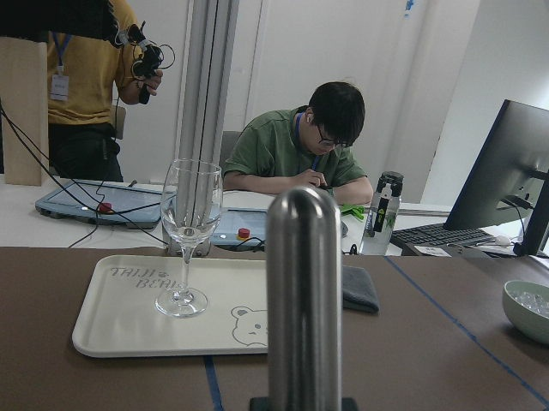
Looking through the camera, the point at (414, 59) is about 2.372m away.
Depth comparison of the point at (343, 198) and the point at (405, 340): the farther is the point at (343, 198).
Out of the point at (366, 340) and the point at (334, 315), the one further from the camera is the point at (366, 340).
Checking the point at (78, 235) against the point at (379, 338), the farther from the camera turns out to be the point at (78, 235).
The point at (405, 340) and the point at (334, 315) are 0.517m apart.
